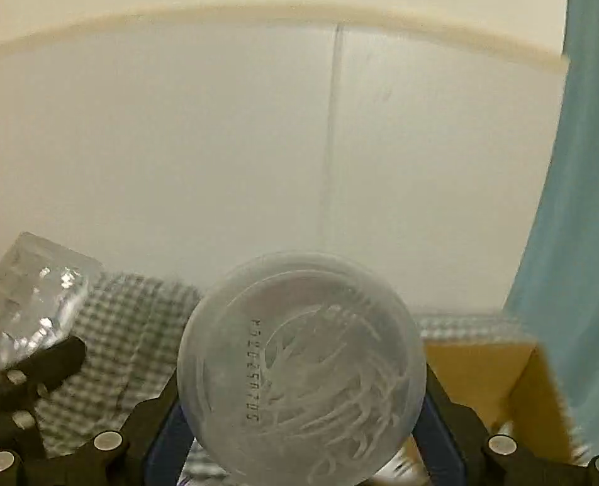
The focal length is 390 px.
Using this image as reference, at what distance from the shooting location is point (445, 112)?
17.77 inches

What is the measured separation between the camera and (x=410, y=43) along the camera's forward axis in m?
0.418

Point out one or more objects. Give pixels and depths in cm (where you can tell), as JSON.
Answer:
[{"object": "white wall", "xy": [244, 146], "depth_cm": 49.6}, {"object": "blister pack", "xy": [17, 309]}, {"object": "box", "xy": [496, 378], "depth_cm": 39.0}]

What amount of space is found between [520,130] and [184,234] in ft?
1.634

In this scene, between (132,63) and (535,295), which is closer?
(132,63)

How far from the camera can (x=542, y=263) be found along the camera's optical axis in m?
0.596

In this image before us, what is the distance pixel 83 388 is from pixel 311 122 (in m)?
0.448

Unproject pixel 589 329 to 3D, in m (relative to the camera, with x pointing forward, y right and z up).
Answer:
(0.662, 0.634, -0.178)

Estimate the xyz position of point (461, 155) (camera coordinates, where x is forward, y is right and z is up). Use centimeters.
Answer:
(47.3, 21.2, 11.8)

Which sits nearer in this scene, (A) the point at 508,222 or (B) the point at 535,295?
(A) the point at 508,222

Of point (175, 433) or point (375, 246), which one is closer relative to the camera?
point (175, 433)

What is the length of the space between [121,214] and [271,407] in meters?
0.543

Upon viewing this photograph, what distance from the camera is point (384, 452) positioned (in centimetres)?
9.0

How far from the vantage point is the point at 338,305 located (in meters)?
0.089

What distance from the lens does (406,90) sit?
1.458ft

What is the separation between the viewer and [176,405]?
8.8cm

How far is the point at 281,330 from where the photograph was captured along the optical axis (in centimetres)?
8.8

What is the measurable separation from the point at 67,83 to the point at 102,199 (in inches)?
7.47
